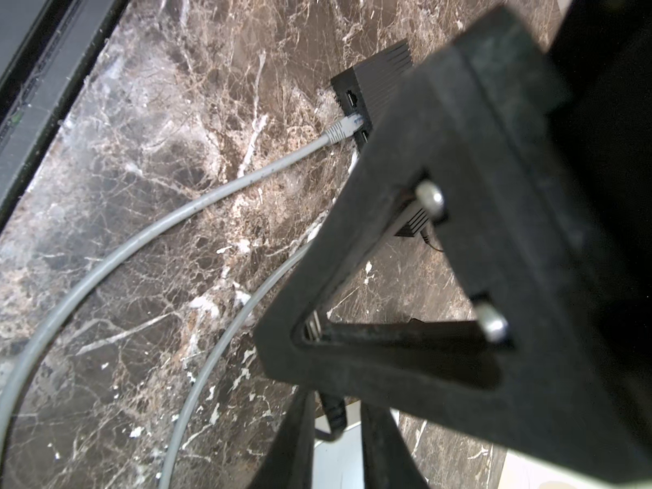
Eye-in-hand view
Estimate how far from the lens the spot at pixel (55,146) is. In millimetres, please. About 137 millimeters from the camera.
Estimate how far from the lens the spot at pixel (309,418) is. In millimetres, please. About 81 millimeters from the camera.
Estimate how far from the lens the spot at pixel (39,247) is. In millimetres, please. About 138 millimeters from the camera.
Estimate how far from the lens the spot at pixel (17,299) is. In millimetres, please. About 136 millimeters from the camera.
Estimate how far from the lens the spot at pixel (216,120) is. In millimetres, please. About 173 millimeters from the camera.
